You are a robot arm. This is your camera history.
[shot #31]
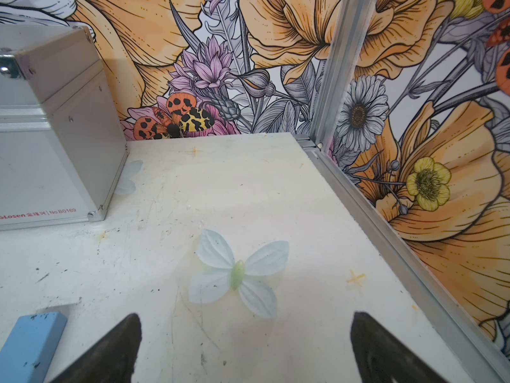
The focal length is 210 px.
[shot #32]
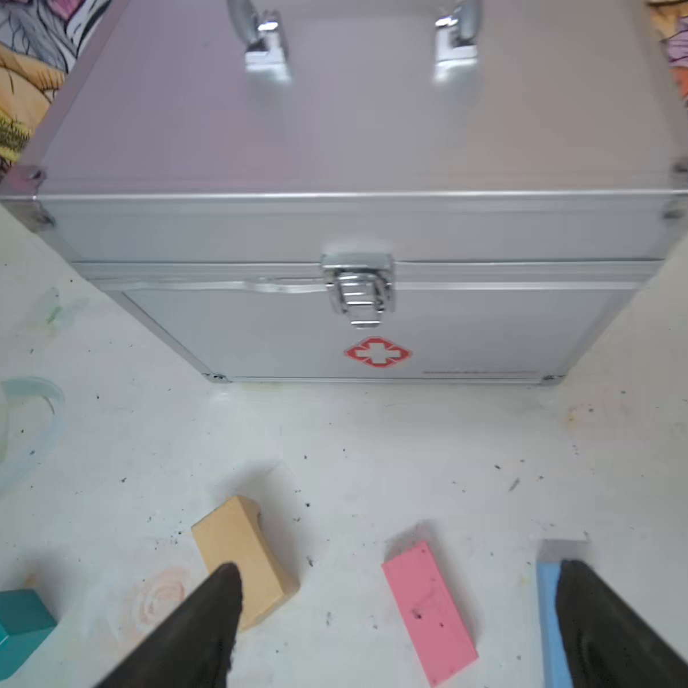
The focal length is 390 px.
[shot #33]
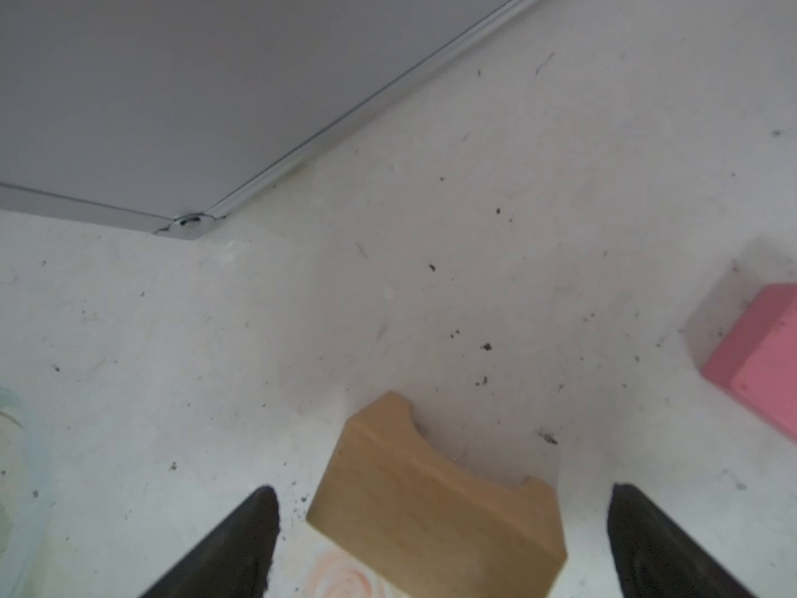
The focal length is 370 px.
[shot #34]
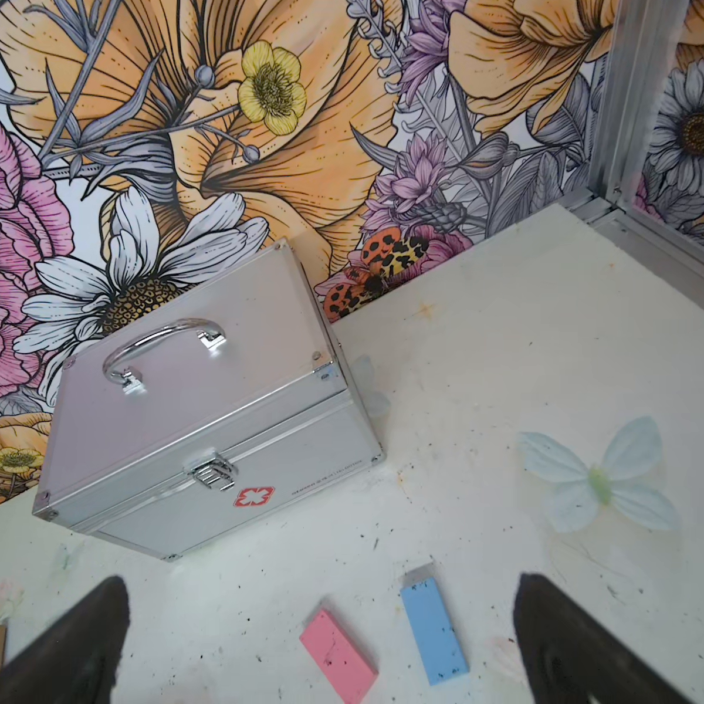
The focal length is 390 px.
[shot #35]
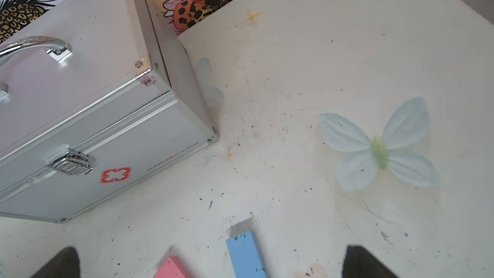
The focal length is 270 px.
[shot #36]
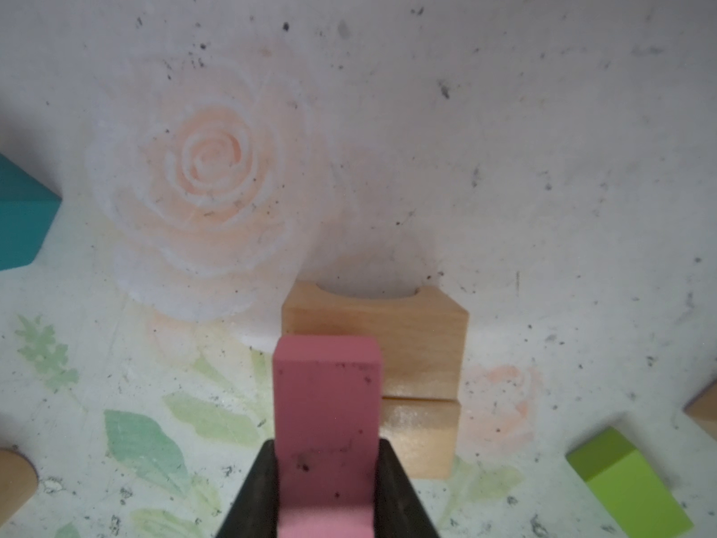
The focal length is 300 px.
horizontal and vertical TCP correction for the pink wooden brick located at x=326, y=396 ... right by 1 mm / up by 28 mm
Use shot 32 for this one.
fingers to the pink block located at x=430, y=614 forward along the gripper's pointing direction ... 68 mm
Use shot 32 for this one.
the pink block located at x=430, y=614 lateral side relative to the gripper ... right
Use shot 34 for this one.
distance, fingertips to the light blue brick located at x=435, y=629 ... 249 mm
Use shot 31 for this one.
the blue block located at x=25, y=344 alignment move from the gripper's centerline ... left by 162 mm / down by 70 mm
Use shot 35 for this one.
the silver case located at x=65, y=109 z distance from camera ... 234 mm
